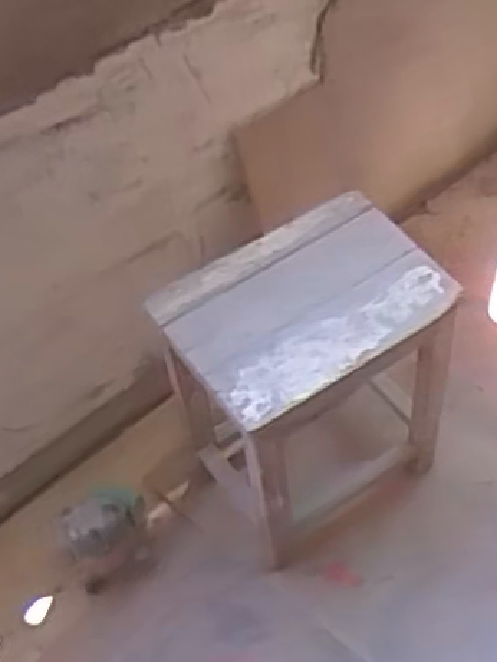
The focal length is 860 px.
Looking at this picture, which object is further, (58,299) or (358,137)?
(358,137)

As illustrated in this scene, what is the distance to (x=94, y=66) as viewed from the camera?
1027 millimetres

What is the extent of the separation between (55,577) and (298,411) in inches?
20.37

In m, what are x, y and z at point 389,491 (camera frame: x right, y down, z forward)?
(0.232, 0.264, 1.371)

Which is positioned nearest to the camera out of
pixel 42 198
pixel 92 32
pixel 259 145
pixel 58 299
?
pixel 92 32

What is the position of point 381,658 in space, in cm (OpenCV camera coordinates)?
(19.7, 49.1, 122.1)

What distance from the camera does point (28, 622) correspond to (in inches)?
50.87

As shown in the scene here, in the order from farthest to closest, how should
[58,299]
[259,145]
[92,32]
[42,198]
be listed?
[259,145]
[58,299]
[42,198]
[92,32]

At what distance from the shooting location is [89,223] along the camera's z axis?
1163mm

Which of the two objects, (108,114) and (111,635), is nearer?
(108,114)

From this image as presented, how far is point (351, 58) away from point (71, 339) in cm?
59.5

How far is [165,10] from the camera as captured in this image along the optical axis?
1.04 metres

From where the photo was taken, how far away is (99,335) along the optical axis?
130.0 cm

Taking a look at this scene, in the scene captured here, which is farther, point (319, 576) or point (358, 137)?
point (358, 137)

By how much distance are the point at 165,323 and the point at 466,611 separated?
2.080 ft

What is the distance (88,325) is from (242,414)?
34.4 cm

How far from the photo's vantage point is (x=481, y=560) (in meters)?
1.29

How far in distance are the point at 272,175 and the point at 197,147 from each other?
33.0 cm

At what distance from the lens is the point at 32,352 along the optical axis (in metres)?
1.23

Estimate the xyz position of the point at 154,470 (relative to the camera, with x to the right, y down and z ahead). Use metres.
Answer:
(-0.148, 0.224, 1.372)

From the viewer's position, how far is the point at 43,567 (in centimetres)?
130.9

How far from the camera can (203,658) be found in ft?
4.07

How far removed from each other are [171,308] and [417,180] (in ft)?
2.35
